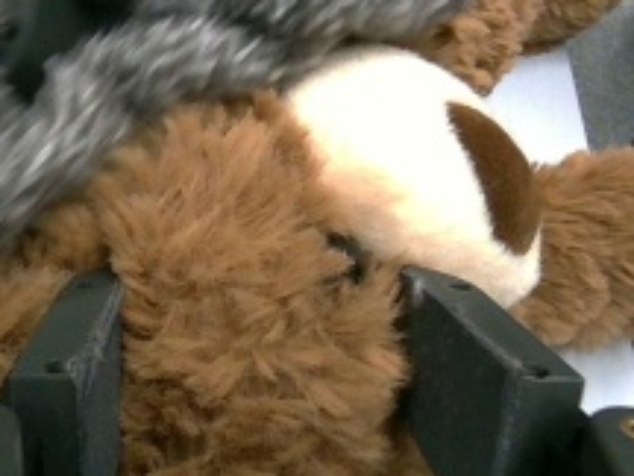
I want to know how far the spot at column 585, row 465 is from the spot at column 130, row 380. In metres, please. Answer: About 0.052m.
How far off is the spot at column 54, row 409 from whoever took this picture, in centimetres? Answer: About 6.1cm from the camera.
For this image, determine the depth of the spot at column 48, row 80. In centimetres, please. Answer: Roughly 8.7cm from the viewpoint.
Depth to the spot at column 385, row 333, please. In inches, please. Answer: Around 3.5in.
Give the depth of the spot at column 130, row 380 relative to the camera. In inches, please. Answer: Looks like 3.2in.
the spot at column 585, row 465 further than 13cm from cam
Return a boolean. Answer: false
